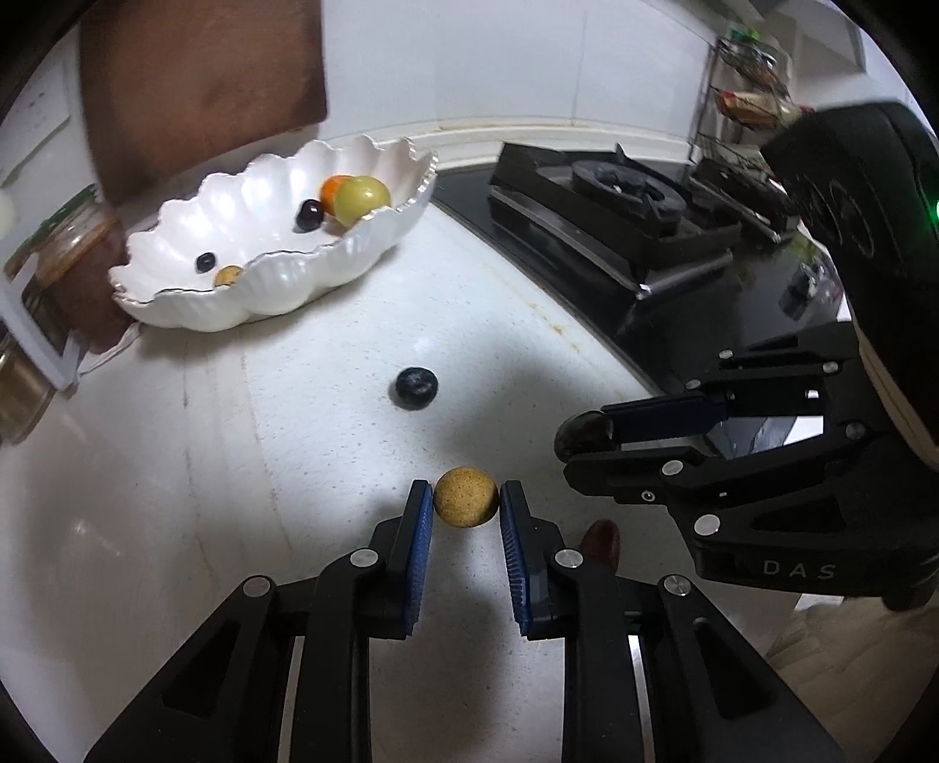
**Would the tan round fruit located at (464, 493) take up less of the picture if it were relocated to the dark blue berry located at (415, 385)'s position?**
yes

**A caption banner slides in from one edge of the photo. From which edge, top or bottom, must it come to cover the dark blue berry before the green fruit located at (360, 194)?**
bottom

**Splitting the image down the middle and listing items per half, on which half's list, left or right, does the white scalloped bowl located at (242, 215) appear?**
left

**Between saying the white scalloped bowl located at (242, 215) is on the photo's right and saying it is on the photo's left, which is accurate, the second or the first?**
the second

